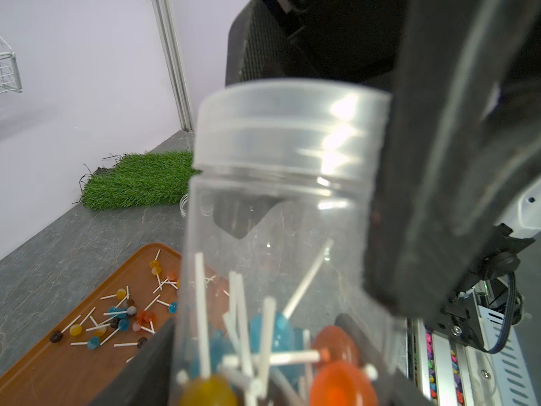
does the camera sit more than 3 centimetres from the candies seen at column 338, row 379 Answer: Yep
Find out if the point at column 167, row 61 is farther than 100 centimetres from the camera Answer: Nope
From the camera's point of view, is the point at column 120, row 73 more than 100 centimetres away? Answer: Nope
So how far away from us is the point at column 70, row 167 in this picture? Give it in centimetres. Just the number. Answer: 49.8
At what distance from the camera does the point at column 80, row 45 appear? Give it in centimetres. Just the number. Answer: 46.5
